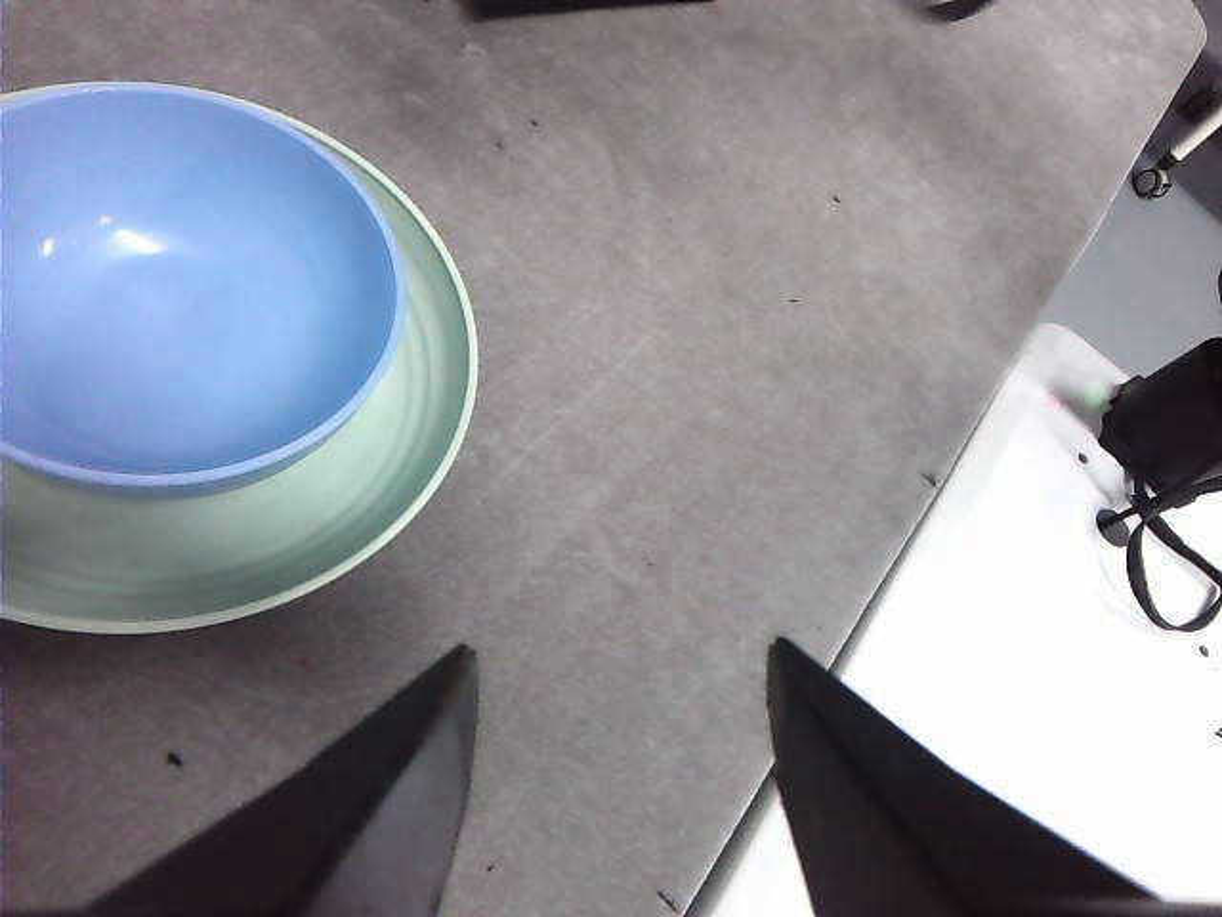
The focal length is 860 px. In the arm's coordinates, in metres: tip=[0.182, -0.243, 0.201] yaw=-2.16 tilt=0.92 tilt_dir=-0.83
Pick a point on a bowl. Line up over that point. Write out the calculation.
Bowl: pixel (174, 287)
Spot straight below the gripper: (453, 833)
Error right in the picture ≈ -0.112 m
Error up in the picture ≈ 0.156 m
Picture right, in the arm's axes = (cos(yaw), sin(yaw)) = (cos(-2.16), sin(-2.16)) = (-0.556, -0.831)
Picture up, in the arm's axes = (-sin(yaw), cos(yaw)) = (0.831, -0.556)
Move = error right × picture right + error up × picture up = -0.112 × (-0.556, -0.831) + 0.156 × (0.831, -0.556) = (0.192, 0.006) m
New position = tip + move = (0.182, -0.243) + (0.192, 0.006) = (0.374, -0.237) m
Distance to move = √(0.192² + 0.006²) = 0.192 m
Lined up before moving (within 0.02 m)? 0.192 ≥ 0.02, so no
